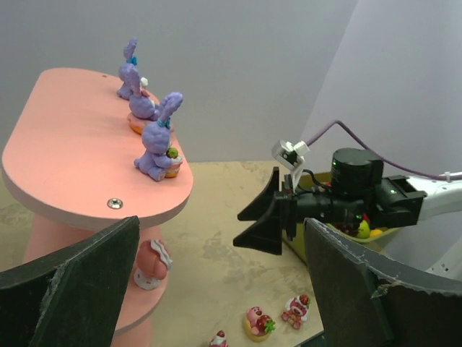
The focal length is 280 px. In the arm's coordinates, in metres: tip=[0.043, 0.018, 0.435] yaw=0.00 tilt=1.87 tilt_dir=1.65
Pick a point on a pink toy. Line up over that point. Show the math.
Pink toy: pixel (154, 262)
Going straight down, the gripper lands at: (191, 310)
Offset right in the image: about -0.039 m
Offset up in the image: about 0.130 m
Image right, in the arm's axes = (cos(yaw), sin(yaw)) = (cos(0.00), sin(0.00)) = (1.000, 0.000)
Image up, in the arm's axes = (-sin(yaw), cos(yaw)) = (0.000, 1.000)
Move = offset right * image right + offset up * image up = -0.039 * (1.000, 0.000) + 0.130 * (0.000, 1.000) = (-0.039, 0.130) m
Goal = tip + move = (0.043, 0.018) + (-0.039, 0.130) = (0.004, 0.148) m
Distance to move = sqrt((-0.039)^2 + 0.130^2) = 0.136 m
Lined up already (within 0.02 m)? 0.136 >= 0.02, so no
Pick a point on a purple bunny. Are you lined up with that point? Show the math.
Purple bunny: pixel (154, 163)
Going straight down, the gripper lands at: (191, 310)
Offset right in the image: about -0.059 m
Offset up in the image: about 0.143 m
Image right, in the arm's axes = (cos(yaw), sin(yaw)) = (cos(0.00), sin(0.00)) = (1.000, 0.000)
Image up, in the arm's axes = (-sin(yaw), cos(yaw)) = (0.000, 1.000)
Move = offset right * image right + offset up * image up = -0.059 * (1.000, 0.000) + 0.143 * (0.000, 1.000) = (-0.059, 0.143) m
Goal = tip + move = (0.043, 0.018) + (-0.059, 0.143) = (-0.016, 0.161) m
Distance to move = sqrt((-0.059)^2 + 0.143^2) = 0.155 m
Lined up (within 0.02 m)? 0.155 >= 0.02, so no
